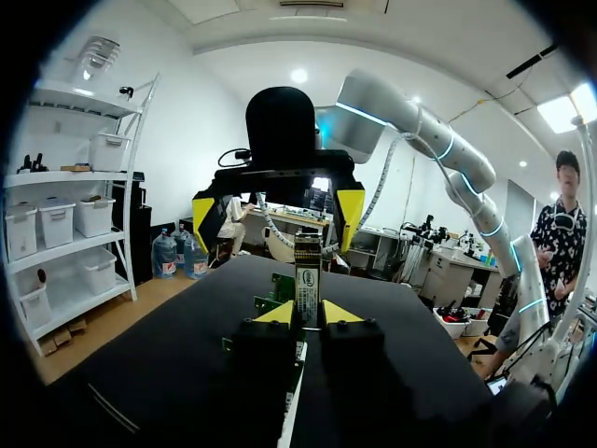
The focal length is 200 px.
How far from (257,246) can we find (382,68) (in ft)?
10.168

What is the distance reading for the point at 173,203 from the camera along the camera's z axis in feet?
6.630

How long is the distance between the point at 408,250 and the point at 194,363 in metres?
2.728

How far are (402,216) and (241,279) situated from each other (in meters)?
2.901

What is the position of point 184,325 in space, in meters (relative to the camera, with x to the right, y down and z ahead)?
(-0.231, 0.182, 0.282)

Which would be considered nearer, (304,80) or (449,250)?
(449,250)

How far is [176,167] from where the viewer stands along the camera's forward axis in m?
1.919

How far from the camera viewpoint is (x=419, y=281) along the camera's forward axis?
7.004 ft

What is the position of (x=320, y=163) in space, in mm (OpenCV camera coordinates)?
(12, -63, 184)

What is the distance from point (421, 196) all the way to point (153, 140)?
12.214 feet

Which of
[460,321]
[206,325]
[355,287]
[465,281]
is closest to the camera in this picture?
[206,325]

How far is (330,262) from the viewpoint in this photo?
2.453m

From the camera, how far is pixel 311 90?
2.287 m

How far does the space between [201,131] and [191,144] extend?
0.847ft

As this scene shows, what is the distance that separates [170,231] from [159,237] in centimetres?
56.1

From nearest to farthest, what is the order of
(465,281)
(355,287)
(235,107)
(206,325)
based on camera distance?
(206,325), (355,287), (465,281), (235,107)

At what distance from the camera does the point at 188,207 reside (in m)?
2.339

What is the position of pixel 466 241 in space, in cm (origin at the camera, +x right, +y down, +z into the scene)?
(245.1, 19.9, 228.6)

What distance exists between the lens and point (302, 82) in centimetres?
211.0

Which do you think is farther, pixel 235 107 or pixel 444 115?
pixel 235 107

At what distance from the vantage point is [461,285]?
1514 millimetres

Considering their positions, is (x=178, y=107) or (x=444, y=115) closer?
(x=178, y=107)

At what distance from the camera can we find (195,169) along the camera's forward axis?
2273 millimetres
